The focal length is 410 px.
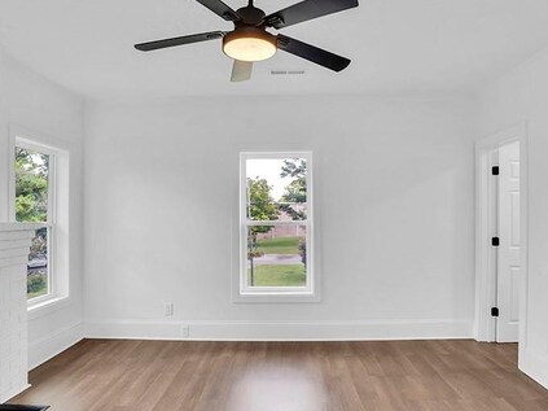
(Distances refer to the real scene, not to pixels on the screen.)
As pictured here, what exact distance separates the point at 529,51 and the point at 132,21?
3.04m

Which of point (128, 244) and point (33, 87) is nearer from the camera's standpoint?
point (33, 87)

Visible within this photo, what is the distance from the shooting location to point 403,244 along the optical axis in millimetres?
4490

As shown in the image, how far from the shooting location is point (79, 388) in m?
3.24

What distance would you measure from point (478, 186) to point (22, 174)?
4.53m

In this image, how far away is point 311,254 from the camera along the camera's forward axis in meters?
4.58

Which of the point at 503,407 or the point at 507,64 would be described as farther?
the point at 507,64

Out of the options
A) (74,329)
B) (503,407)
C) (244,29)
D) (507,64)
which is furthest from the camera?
(74,329)

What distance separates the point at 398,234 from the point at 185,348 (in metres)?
2.57

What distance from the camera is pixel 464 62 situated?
143 inches

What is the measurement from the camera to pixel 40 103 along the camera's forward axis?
3.88 meters

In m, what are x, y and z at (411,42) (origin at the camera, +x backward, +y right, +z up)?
(-3.21, 1.05, 1.24)

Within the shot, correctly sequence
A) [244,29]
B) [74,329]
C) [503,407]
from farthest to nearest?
[74,329] → [503,407] → [244,29]

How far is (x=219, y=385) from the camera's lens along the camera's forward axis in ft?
10.7

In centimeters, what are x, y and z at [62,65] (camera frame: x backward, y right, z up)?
(-365, -182, 120)

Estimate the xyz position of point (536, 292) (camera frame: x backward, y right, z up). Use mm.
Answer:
(-3345, 2155, -715)

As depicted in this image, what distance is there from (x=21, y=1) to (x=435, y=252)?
4201 millimetres

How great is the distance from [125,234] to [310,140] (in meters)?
2.29

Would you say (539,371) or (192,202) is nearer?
(539,371)

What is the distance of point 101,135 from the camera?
4661 mm

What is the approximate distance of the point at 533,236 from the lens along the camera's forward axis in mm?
3414

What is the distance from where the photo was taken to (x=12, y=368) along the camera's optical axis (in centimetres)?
309

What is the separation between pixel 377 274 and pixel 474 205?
1288 millimetres
